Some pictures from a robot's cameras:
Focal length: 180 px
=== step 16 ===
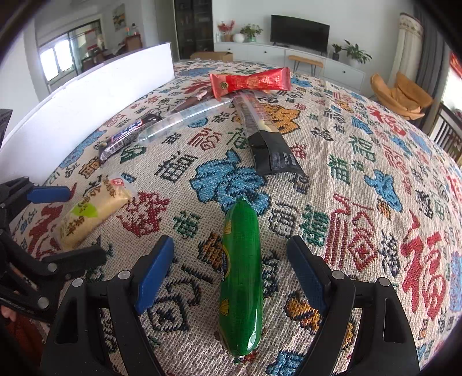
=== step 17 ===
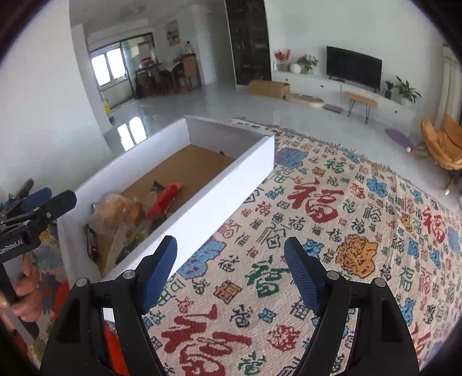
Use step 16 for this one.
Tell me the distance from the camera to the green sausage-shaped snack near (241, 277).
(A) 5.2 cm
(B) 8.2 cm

(B) 8.2 cm

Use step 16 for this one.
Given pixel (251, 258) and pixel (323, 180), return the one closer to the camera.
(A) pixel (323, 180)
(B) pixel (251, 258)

(B) pixel (251, 258)

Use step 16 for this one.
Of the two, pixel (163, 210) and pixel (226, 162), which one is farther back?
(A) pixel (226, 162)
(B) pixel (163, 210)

(A) pixel (226, 162)

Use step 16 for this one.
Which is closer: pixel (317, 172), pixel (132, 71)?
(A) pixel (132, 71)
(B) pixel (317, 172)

(B) pixel (317, 172)

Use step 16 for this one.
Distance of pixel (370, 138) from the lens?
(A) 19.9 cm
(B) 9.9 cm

(A) 19.9 cm

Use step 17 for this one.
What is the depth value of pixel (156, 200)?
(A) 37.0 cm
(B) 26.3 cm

(A) 37.0 cm

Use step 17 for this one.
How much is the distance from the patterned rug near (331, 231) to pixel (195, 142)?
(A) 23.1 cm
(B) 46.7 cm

(B) 46.7 cm

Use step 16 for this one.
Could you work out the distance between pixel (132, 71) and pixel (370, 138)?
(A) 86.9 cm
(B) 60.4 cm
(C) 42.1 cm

(C) 42.1 cm

